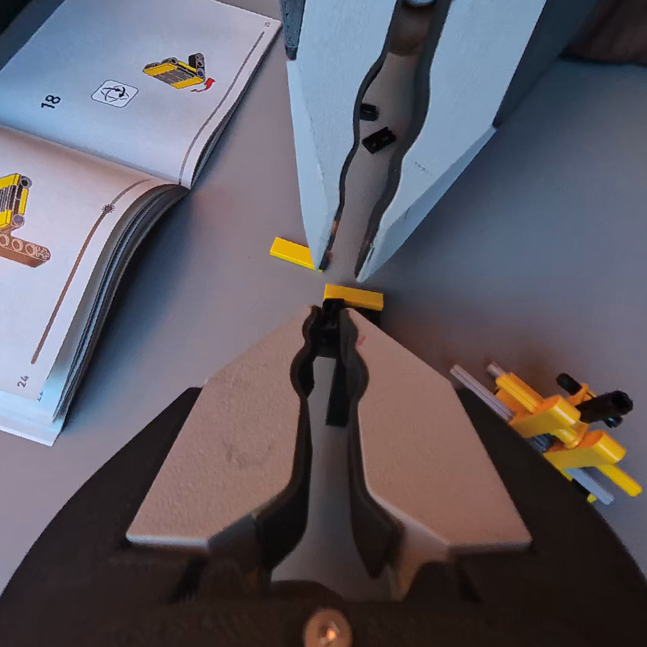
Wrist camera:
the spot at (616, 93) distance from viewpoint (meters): 0.242
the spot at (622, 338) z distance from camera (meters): 0.182
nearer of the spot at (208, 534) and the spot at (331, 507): spot at (208, 534)
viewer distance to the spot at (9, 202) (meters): 0.146
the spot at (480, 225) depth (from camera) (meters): 0.199
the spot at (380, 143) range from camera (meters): 0.209
